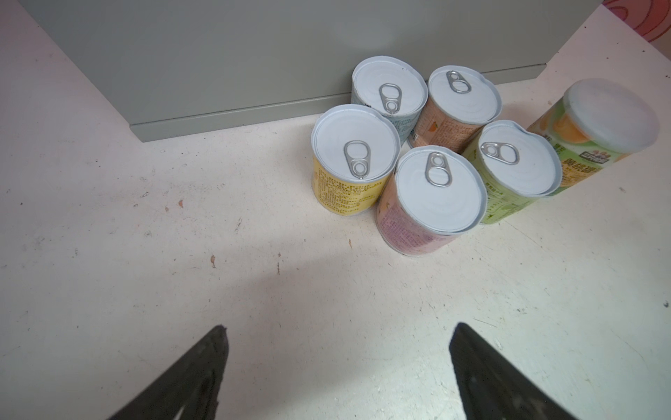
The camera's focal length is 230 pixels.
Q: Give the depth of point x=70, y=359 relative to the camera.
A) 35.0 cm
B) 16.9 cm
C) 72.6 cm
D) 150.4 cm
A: B) 16.9 cm
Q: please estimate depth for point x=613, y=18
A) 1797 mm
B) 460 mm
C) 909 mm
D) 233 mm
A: B) 460 mm
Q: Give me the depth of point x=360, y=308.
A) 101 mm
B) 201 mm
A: B) 201 mm
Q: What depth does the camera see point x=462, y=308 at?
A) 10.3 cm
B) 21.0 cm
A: B) 21.0 cm
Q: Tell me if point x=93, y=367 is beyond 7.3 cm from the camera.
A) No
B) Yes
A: B) Yes
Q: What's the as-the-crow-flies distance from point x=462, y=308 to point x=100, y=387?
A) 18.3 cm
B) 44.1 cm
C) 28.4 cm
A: C) 28.4 cm
